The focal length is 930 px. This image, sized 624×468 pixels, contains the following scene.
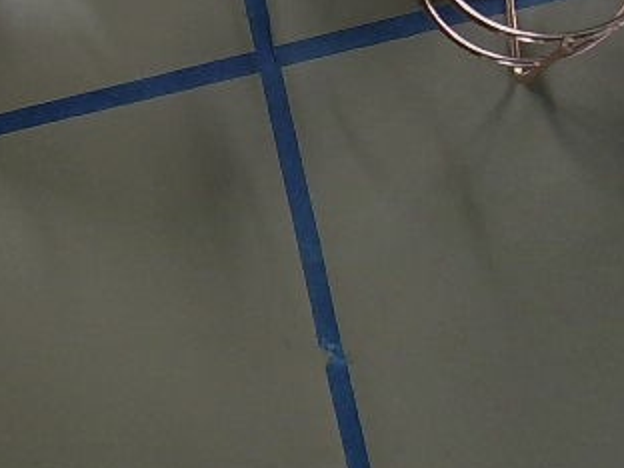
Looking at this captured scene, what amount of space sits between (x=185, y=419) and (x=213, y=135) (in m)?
0.129

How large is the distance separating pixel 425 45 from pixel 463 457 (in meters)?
0.179

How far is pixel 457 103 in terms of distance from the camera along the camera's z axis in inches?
16.12

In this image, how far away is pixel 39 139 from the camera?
427mm

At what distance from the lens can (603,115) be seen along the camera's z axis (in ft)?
1.326

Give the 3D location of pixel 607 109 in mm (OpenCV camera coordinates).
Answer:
(126, -54, 404)

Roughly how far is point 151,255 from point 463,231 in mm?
140

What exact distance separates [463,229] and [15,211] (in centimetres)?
20.6

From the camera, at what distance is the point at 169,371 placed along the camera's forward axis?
42.7 centimetres

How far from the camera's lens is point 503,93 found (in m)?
0.408

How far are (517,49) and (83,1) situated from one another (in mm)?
198

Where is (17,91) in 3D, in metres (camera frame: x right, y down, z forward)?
(-0.139, -0.067, 0.427)

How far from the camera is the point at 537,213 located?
16.10 inches

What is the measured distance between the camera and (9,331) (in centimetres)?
43.3

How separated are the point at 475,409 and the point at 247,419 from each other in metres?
0.100

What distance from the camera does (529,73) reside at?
1.325 ft

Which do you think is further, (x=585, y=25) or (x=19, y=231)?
(x=19, y=231)

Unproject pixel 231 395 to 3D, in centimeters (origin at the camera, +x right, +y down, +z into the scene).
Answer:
(-3.7, 7.2, 42.5)

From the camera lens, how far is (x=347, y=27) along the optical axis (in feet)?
1.352
